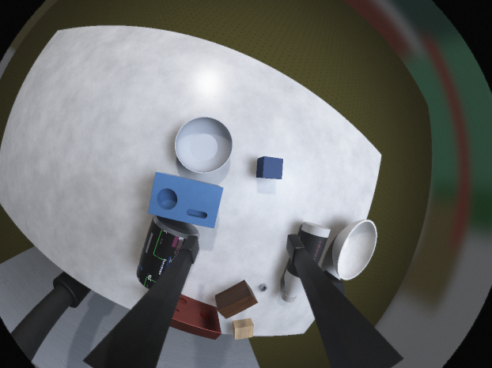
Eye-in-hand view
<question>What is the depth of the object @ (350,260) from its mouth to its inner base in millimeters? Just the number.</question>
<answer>61</answer>
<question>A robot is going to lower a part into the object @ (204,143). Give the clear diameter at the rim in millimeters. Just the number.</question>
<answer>84</answer>
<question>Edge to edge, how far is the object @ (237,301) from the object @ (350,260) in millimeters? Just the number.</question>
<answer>171</answer>
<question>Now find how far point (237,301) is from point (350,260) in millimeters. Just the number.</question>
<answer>292</answer>
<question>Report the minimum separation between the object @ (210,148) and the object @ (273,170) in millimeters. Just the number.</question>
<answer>49</answer>
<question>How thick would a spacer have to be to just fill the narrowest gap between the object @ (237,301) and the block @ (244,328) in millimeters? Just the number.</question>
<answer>66</answer>
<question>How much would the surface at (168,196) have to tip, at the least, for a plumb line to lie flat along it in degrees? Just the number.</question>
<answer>90</answer>
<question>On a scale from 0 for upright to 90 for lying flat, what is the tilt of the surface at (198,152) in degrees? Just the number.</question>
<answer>90</answer>
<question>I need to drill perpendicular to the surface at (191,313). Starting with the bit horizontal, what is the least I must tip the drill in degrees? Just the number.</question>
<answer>0</answer>
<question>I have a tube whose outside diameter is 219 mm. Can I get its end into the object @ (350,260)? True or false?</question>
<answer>false</answer>
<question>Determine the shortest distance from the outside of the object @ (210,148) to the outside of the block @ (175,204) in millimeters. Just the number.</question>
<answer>11</answer>
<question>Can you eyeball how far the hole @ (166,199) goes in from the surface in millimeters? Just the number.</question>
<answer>18</answer>
